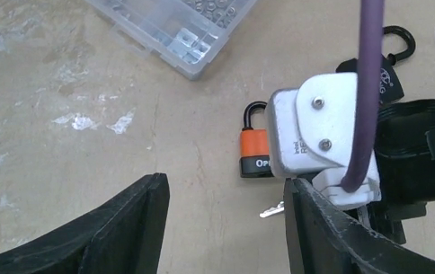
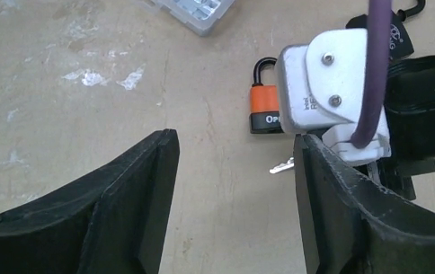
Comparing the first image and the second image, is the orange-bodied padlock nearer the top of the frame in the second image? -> Yes
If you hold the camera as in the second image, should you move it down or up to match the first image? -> Up
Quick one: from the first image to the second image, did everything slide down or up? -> Up
